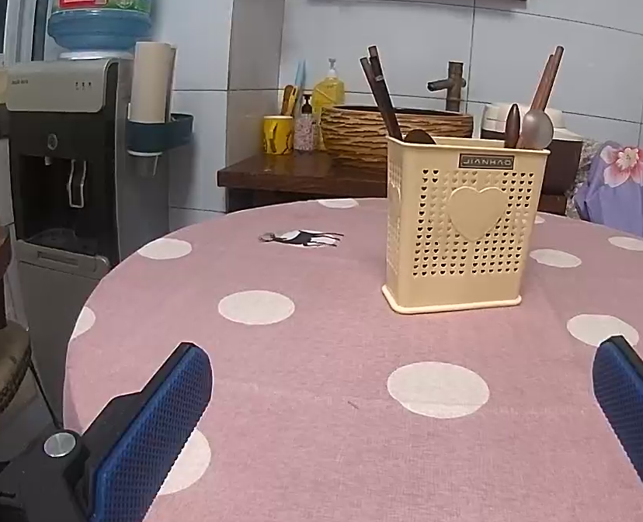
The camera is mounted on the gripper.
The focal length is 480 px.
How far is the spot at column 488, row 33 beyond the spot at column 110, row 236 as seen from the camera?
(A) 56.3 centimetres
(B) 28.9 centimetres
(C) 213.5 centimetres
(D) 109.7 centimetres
B

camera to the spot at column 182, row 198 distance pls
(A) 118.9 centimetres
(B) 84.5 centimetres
A

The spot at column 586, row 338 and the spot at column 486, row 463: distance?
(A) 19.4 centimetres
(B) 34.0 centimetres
A

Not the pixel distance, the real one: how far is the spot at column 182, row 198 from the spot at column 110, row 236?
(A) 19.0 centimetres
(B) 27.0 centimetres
B

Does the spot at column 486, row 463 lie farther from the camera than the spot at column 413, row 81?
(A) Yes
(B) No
B

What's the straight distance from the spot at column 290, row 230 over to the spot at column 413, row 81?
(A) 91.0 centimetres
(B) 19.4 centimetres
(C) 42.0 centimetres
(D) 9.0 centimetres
A

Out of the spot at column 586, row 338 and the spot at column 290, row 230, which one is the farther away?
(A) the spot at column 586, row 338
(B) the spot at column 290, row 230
B

